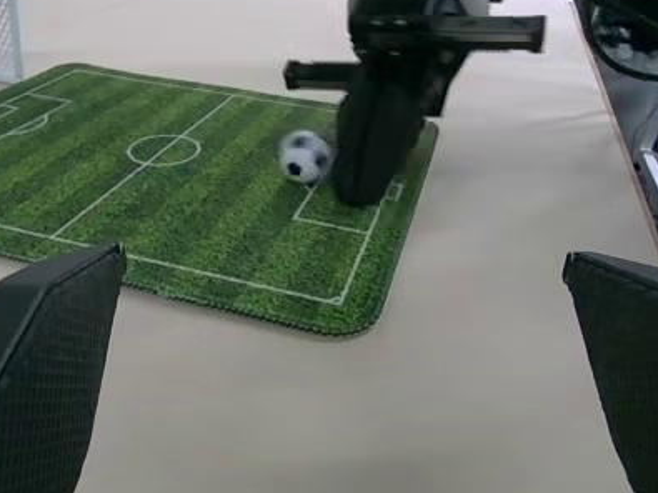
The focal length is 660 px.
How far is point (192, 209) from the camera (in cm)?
25.8
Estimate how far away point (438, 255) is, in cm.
24.1
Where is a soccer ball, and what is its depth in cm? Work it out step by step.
Location: (305, 157)
Edge pixels: (280, 157), (332, 157)
Span in pixels = 332 − 280 = 52 px
Actual span ≈ 2.3 cm
Distance = focal length × actual span / span in pixels = 660 × 2.3 / 52 = 29.2 cm
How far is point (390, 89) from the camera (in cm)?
27.5
